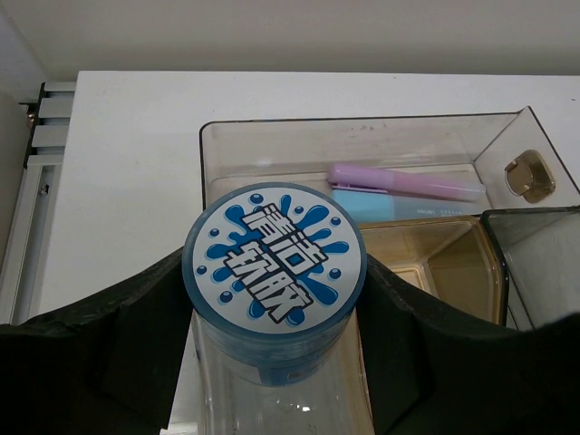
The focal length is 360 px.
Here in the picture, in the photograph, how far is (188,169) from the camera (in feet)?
0.873

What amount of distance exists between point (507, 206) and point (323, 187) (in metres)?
0.142

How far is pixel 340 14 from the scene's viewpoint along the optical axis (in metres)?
0.300

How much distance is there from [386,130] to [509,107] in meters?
0.182

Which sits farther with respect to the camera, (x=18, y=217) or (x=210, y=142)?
(x=18, y=217)

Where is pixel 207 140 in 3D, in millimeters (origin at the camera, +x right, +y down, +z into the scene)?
(-52, -51, 225)

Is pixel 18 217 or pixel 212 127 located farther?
pixel 18 217

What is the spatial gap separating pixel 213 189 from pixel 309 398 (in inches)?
5.97

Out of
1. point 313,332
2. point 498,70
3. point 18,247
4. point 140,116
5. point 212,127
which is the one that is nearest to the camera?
point 313,332

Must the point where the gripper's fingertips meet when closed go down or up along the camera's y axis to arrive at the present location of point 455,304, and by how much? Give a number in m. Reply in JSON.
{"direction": "down", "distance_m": 0.035}

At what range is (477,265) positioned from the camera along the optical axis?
19.9 centimetres

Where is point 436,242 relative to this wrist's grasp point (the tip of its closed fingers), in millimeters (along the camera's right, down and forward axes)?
(96, -3, 70)

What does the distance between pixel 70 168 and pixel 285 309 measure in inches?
9.09

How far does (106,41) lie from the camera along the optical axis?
29.5 cm

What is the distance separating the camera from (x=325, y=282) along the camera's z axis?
0.338ft

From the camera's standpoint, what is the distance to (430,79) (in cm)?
34.8

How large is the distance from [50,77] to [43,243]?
163mm

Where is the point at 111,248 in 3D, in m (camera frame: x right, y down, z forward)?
(-0.117, 0.018, 0.231)

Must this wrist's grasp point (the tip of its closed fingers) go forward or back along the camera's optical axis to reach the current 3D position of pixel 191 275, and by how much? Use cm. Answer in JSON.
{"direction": "back", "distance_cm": 4.7}

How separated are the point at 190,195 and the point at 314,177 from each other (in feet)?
0.303

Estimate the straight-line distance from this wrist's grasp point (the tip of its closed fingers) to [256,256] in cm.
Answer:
4.2

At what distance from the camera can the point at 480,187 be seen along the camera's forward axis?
0.281 meters

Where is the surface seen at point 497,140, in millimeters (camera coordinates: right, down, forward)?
(160, -62, 273)

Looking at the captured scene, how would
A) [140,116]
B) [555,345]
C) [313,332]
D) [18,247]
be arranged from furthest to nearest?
1. [140,116]
2. [18,247]
3. [313,332]
4. [555,345]

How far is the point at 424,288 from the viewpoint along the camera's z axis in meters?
0.243

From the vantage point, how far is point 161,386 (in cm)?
6.1
